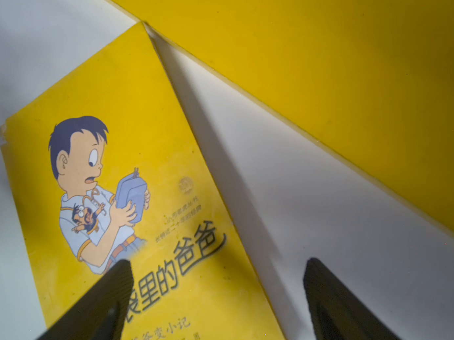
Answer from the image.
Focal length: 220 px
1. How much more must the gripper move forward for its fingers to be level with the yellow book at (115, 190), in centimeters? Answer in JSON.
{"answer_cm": 5.4}
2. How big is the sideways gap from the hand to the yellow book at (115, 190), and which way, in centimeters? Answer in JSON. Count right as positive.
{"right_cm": -6.6}
